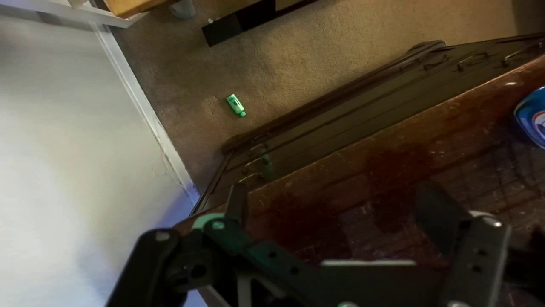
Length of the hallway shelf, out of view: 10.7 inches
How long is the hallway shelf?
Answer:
The hallway shelf is 10.7 inches long.
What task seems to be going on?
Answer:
The gripper is held over the dark wooden furniture, but the exact task isn't clear.
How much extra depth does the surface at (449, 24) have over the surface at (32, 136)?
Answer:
47.6 centimeters.
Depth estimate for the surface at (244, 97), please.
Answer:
126.0 centimeters.
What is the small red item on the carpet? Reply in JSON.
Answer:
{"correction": "The small item on the carpet is green, not red", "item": "small green and white object, possibly a little bottle or tube"}
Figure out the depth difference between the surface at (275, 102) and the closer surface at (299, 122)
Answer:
20.9 centimeters.
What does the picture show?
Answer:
A view from above of a dark, worn wooden furniture top with black gripper parts in front, a blue object at the right edge, and a small green item on the brown carpet beside a pale wall.
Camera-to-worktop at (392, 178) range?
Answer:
54.0 centimeters.
